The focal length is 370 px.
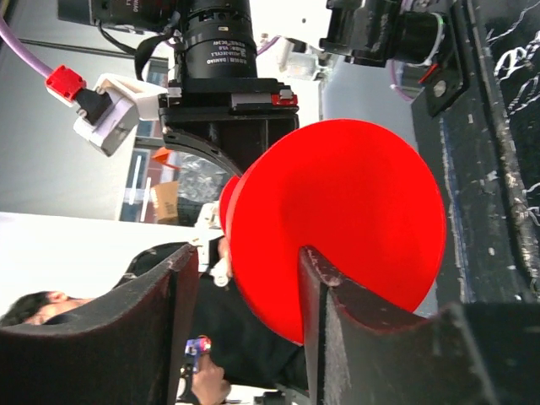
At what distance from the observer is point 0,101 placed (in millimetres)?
2734

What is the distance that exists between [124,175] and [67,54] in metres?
1.183

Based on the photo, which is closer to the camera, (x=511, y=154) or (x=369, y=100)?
(x=511, y=154)

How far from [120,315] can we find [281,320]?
8.1 cm

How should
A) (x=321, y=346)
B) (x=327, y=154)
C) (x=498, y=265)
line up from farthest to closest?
(x=498, y=265) → (x=327, y=154) → (x=321, y=346)

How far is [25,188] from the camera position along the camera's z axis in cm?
256.7

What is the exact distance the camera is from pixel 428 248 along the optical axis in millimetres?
153

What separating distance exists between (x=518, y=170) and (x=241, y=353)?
0.944m

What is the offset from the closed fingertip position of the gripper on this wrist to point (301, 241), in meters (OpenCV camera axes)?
(0.023, -0.003, 0.003)

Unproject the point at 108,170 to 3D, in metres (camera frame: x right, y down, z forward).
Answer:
(-1.204, -0.241, 2.702)

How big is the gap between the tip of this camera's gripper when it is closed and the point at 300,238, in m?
0.023

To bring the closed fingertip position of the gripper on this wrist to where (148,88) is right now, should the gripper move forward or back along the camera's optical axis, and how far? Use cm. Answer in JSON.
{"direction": "forward", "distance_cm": 11.6}

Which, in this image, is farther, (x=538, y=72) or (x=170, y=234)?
(x=170, y=234)

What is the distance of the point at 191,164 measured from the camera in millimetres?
2411

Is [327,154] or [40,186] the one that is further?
[40,186]

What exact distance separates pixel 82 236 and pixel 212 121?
2.481 metres

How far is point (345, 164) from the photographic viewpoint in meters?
0.159

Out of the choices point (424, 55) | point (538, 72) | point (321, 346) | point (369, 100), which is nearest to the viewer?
point (321, 346)

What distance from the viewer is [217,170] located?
237.6cm

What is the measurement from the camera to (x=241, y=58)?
0.269 m

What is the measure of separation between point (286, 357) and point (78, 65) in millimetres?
2898

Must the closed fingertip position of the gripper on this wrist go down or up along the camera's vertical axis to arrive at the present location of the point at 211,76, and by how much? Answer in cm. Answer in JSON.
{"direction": "up", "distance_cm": 11.0}

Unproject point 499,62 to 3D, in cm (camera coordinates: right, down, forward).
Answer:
(23.4, -14.2, 37.3)

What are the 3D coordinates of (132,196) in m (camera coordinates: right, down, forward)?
(-1.017, -0.046, 2.677)

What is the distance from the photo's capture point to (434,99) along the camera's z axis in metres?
0.478

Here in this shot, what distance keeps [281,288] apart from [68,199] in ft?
9.302

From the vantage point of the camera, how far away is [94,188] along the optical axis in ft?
8.650
